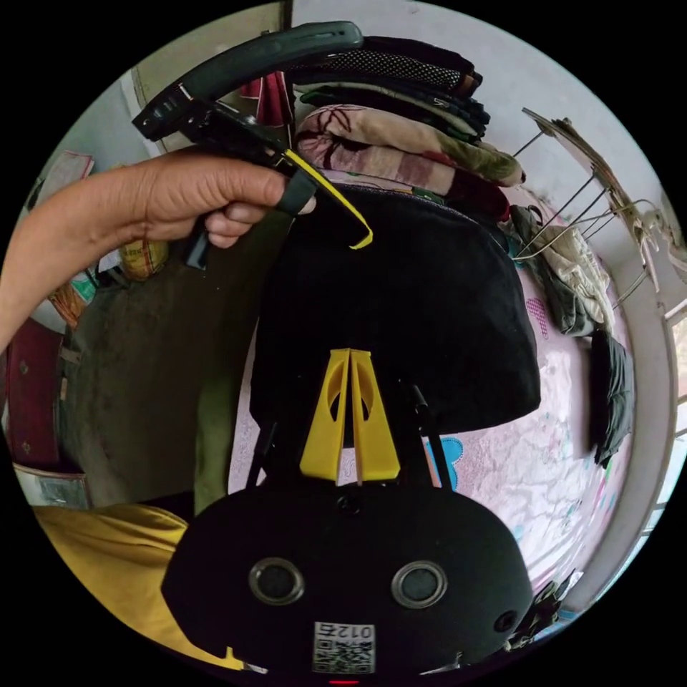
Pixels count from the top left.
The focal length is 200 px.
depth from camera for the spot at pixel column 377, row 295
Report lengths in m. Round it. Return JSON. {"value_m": 0.18}
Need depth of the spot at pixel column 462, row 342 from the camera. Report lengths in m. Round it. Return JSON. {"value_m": 0.19}
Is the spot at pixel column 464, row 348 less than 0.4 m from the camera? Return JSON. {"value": true}
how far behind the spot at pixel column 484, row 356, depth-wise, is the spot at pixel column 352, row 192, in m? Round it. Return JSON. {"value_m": 0.03}
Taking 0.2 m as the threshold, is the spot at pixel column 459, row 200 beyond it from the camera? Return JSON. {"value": true}
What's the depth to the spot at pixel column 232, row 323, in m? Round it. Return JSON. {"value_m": 0.28}
